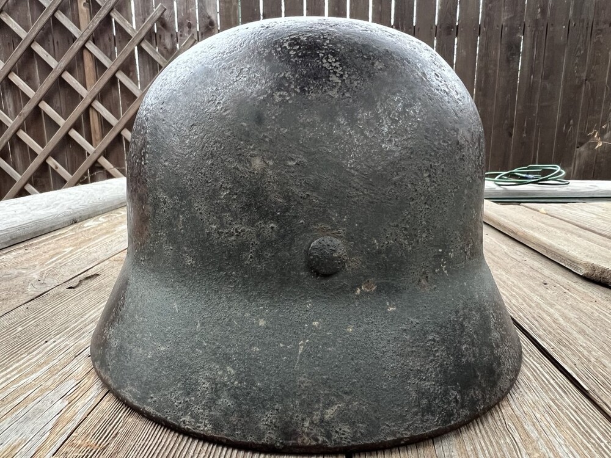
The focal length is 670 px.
Q1. How wide does the hand have to open to take the helmet rivet at (327, 255)?
A1. Looks like 1.6 cm.

Q2. What distance separates the helmet rivet at (327, 255) from the camera?
A2. The depth is 26.8 cm.

Q3. For the log: distance between the german m40 helmet at (308, 244) and the helmet rivet at (327, 255)?
A3. Roughly 0.9 cm in a straight line.

